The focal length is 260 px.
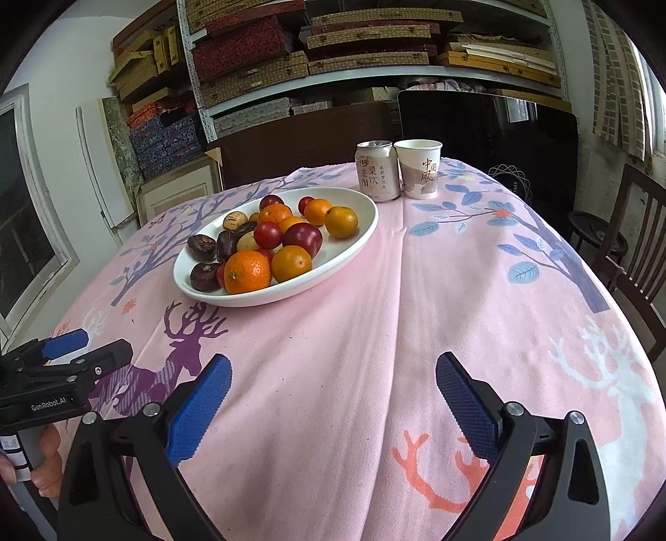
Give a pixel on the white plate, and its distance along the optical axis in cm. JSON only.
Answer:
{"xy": [354, 246], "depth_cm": 22.2}

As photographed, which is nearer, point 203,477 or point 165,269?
point 203,477

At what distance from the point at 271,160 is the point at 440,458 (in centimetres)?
123.3

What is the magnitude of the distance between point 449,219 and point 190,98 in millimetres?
1595

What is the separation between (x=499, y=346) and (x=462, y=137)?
3.400 ft

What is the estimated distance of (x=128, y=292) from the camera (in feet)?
1.032

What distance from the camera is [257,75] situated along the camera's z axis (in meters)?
0.826

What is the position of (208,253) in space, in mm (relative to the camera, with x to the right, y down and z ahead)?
(-162, -39, 300)

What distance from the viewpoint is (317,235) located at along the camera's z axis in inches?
10.00

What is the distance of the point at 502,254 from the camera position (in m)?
0.214

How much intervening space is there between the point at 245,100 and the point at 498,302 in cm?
126.6

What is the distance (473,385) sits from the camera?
0.078 m

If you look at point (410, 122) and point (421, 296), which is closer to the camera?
point (421, 296)

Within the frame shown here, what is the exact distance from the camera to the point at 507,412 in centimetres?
6.1

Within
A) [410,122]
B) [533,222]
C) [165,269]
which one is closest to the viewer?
[533,222]

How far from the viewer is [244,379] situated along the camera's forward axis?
6.99 inches

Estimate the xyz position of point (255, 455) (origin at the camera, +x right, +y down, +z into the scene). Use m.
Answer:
(-0.050, 0.108, 0.130)

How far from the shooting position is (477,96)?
0.717 m
